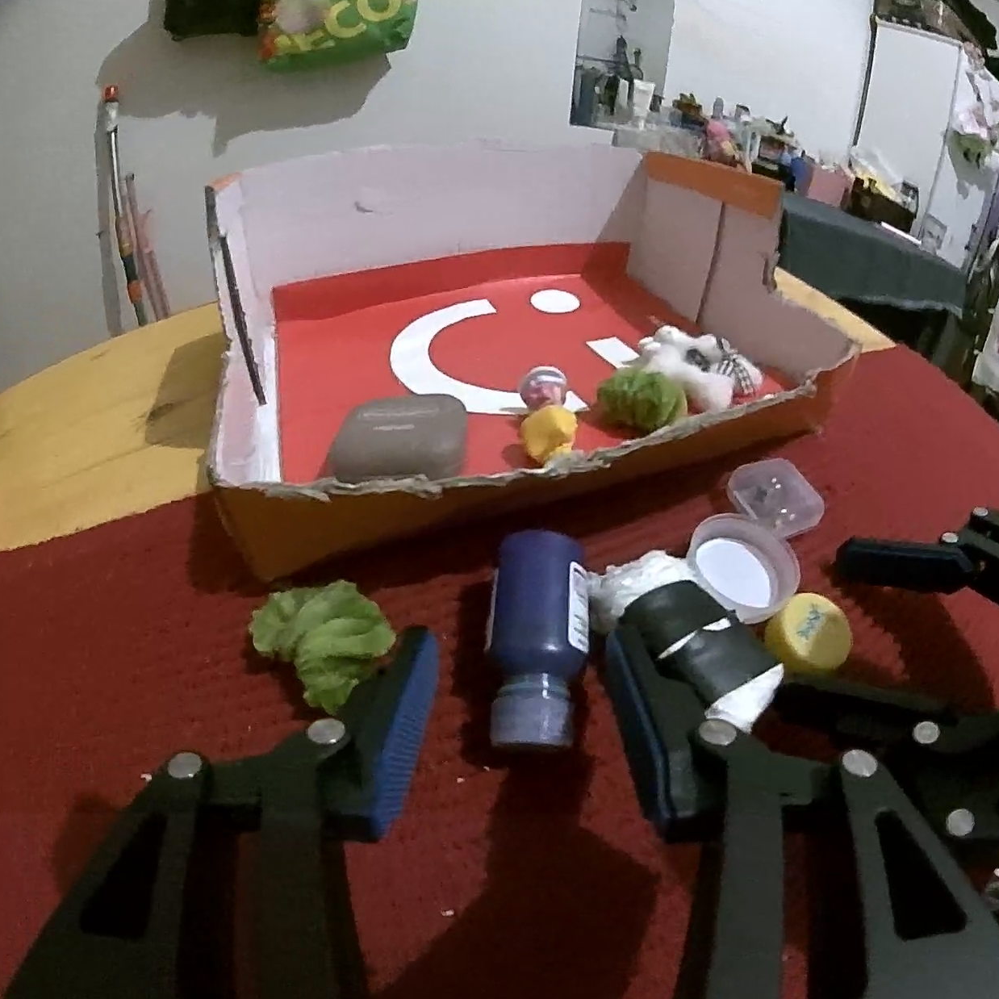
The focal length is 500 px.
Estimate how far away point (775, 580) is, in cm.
15.6
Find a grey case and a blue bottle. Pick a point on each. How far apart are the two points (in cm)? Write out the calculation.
Grey case: pixel (399, 449), depth ≈ 15.9 cm
Blue bottle: pixel (537, 628), depth ≈ 11.8 cm
Offset in the image plane ≈ 6.6 cm
Depth offset = 15.9 - 11.8 = 4.1 cm
Distance = √(offset in the image plane² + depth offset²) = √(6.6² + 4.1²) = 7.8 cm
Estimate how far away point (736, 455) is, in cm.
21.0
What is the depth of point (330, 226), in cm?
24.5
